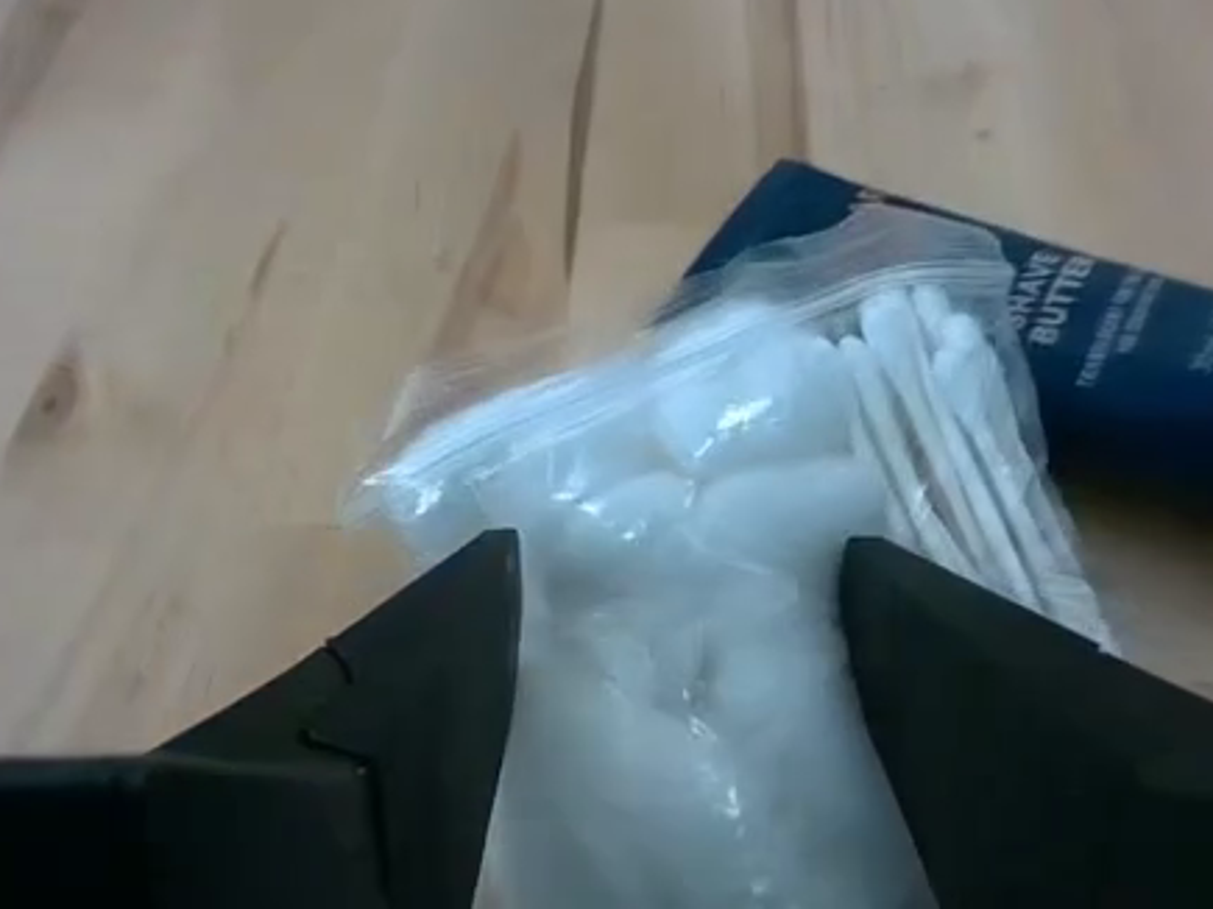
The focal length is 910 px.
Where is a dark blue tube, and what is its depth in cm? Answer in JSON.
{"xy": [1153, 383], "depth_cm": 11.6}
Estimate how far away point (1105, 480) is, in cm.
13.3
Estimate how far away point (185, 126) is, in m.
0.18
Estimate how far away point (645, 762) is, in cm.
9.9
